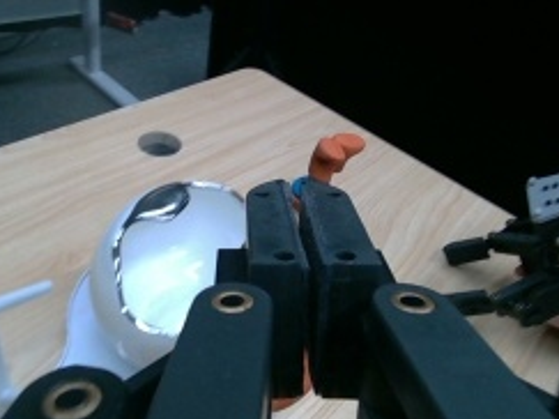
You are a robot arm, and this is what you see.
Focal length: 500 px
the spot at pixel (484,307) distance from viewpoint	50.1 centimeters
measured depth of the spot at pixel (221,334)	6.7 centimeters
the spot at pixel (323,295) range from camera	8.3 centimeters
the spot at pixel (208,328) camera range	6.8 centimeters
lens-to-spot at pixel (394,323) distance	7.1 centimeters
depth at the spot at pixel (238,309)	7.2 centimeters
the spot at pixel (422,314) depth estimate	7.4 centimeters
